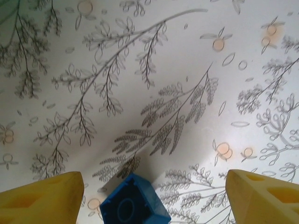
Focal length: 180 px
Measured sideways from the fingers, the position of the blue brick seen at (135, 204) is 11 millimeters to the left.
